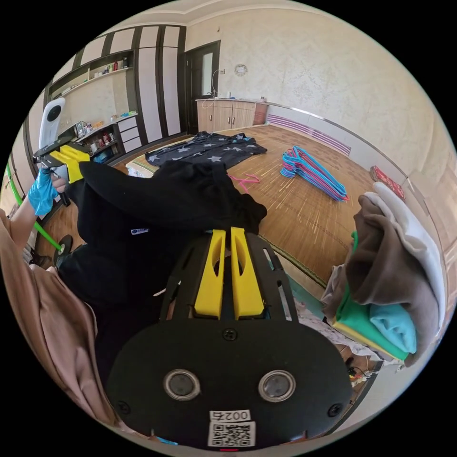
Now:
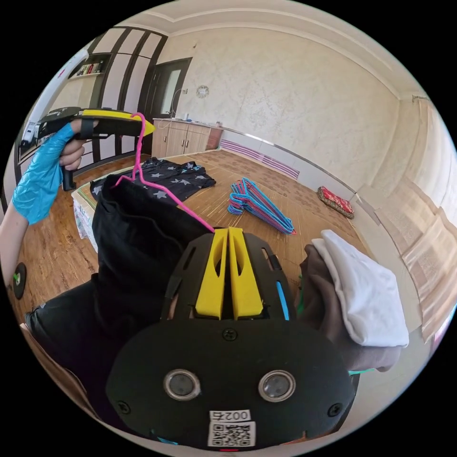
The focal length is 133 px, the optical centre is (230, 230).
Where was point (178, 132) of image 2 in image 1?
[223, 110]
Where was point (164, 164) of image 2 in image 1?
[215, 137]
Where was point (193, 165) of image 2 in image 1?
[242, 137]
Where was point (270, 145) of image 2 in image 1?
[319, 119]
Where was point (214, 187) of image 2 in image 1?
[266, 154]
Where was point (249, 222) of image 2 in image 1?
[302, 185]
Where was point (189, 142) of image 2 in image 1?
[235, 118]
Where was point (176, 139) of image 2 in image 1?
[222, 117]
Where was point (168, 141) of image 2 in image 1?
[214, 119]
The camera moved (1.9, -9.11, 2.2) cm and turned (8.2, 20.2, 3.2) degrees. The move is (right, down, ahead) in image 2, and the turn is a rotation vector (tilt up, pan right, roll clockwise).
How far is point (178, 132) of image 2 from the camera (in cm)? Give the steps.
In image 1: (223, 110)
Lens distortion: too large to triangulate
Estimated depth ≈ 155.1 cm
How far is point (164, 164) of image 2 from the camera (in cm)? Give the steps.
In image 1: (215, 137)
Lens distortion: too large to triangulate
Estimated depth ≈ 83.4 cm
